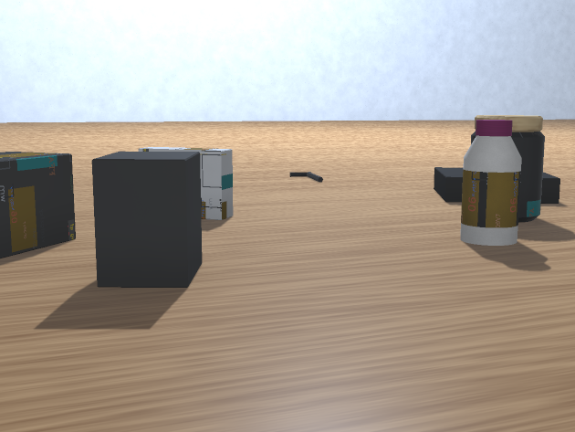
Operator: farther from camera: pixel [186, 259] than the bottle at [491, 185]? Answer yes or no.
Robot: No
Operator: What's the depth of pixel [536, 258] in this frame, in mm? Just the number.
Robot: 584
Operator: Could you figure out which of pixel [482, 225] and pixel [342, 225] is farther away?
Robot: pixel [342, 225]
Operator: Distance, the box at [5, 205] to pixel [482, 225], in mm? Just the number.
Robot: 380
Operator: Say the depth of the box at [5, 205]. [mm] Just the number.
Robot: 581
